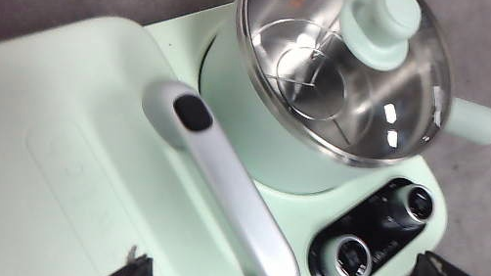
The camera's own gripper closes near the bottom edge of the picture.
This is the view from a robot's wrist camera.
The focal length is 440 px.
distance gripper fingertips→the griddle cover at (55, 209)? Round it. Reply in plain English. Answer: About 16 centimetres from the griddle cover at (55, 209).
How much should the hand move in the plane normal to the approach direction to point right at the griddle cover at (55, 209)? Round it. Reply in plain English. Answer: Move the gripper 12 centimetres to the left and 3 centimetres down.
